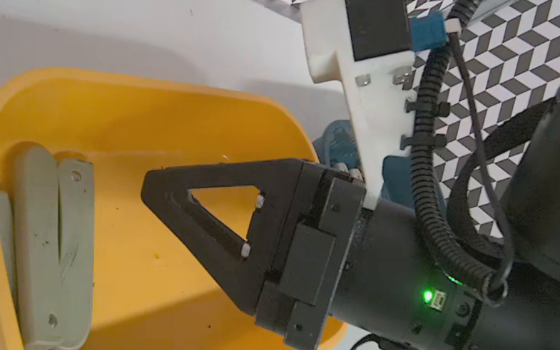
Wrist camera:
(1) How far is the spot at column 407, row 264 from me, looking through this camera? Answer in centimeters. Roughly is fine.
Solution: 20cm
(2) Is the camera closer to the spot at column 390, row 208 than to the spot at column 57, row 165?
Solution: yes
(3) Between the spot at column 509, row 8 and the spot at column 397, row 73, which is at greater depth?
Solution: the spot at column 509, row 8
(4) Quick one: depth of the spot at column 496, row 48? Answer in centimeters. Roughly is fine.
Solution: 75cm
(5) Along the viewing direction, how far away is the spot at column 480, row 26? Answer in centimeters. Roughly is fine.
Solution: 76cm
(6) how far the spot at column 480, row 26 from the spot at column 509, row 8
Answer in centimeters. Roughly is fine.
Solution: 4cm
